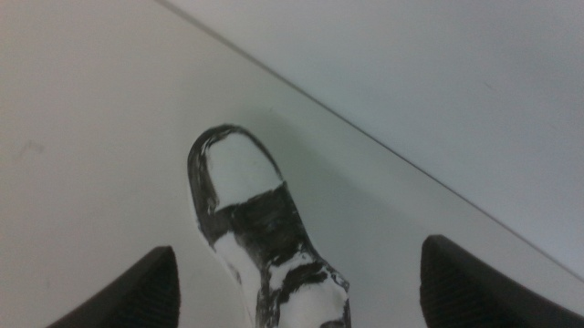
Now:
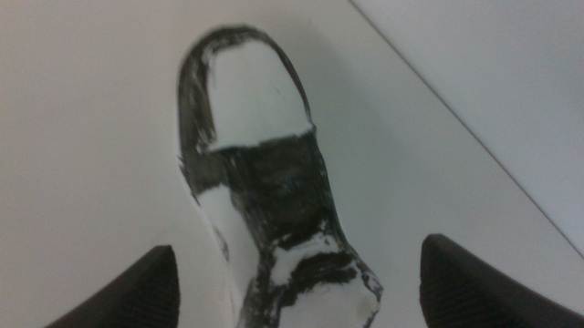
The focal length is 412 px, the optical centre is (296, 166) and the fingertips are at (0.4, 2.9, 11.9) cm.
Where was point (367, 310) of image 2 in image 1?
[340, 300]
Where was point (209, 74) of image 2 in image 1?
[207, 161]
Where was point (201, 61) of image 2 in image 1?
[201, 154]
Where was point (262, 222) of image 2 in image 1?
[258, 251]
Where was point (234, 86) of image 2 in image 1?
[225, 165]
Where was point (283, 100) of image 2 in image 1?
[259, 168]
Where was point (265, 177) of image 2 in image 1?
[255, 221]
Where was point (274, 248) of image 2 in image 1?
[269, 266]
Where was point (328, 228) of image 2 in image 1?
[303, 248]
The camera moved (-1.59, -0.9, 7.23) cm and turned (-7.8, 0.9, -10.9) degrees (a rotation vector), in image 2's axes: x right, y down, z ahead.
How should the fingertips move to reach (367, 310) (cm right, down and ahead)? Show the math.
Match in image 1: (340, 300)
Lens distortion: small
With the camera's turn undone = (340, 300) rotated by (7.8, -0.9, 10.9) degrees = (312, 245)
Shift in y = 245 - 310 = -65 px
Pixels from centre = 245 - 166 = 79 px
Depth = (focal length · move down - pixels from centre · move ahead) / shift = (412 · (-0.9) - 79 · 7.23) / (-65) = (-370.8 - 571.17) / (-65) = -941.97 / (-65) = 14.5 cm
Right of the camera = (x - centre x) · depth / focal length = (367 - 296) · 14.5 / 412 = 2.5 cm
Down from the camera = (y - centre y) · depth / focal length = (310 - 166) · 14.5 / 412 = 5.1 cm
Offset = (right, down, depth) - fingertips = (2.5, 5.1, 14.5) - (0.4, 2.9, 11.9) = (2.1, 2.2, 2.6) cm
Is that point where the fingertips would close? no
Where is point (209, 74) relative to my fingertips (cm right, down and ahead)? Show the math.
Match in image 1: (207, 161)
Lens distortion: small
With the camera's turn undone = (207, 161) rotated by (7.8, -0.9, 10.9) degrees = (207, 87)
Shift in y = 87 - 74 = 13 px
Pixels from centre = 87 - 166 = -79 px
Depth = (focal length · move down - pixels from centre · move ahead) / shift = (412 · (-0.9) - (-79) · 7.23) / 13 = (-370.8 - (-571.17)) / 13 = 200.37 / 13 = 15.4 cm
Right of the camera = (x - centre x) · depth / focal length = (209 - 296) · 15.4 / 412 = -3.3 cm
Down from the camera = (y - centre y) · depth / focal length = (74 - 166) · 15.4 / 412 = -3.4 cm
Offset = (right, down, depth) - fingertips = (-3.3, -3.4, 15.4) - (0.4, 2.9, 11.9) = (-3.7, -6.3, 3.5) cm
Is that point where the fingertips would close? no
